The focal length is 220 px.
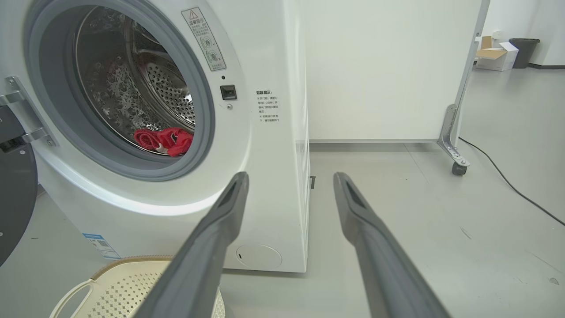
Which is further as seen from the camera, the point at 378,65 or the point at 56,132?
the point at 378,65

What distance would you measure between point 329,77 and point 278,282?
686 mm

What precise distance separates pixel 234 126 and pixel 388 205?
57.7 cm

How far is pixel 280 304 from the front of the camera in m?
0.457

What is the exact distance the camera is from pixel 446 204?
663 millimetres

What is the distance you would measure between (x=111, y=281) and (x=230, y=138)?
0.395m

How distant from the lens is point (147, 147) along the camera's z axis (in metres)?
0.455

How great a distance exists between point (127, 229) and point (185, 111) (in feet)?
1.249

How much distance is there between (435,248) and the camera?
0.540 metres

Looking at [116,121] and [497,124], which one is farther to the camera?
[497,124]

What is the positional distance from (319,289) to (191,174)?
1.213 feet

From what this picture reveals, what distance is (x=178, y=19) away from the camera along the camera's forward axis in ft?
0.847

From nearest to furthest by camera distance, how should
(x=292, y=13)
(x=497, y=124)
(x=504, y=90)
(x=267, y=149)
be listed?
1. (x=292, y=13)
2. (x=267, y=149)
3. (x=497, y=124)
4. (x=504, y=90)

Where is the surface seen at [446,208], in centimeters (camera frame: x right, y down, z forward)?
(50.1, 15.4, 64.7)

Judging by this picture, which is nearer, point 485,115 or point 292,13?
point 292,13

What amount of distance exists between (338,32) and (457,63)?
1.381ft

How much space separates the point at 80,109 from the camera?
394 mm

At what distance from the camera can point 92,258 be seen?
1.962 ft

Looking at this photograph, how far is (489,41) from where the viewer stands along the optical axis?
2.076 meters

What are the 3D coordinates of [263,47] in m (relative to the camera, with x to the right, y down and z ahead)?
(-0.022, -0.128, 0.249)

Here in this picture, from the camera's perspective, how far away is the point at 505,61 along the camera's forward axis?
6.387 feet

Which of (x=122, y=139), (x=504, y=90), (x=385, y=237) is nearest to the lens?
(x=385, y=237)

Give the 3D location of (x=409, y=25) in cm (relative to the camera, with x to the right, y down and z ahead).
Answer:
(40.9, -42.6, 68.0)
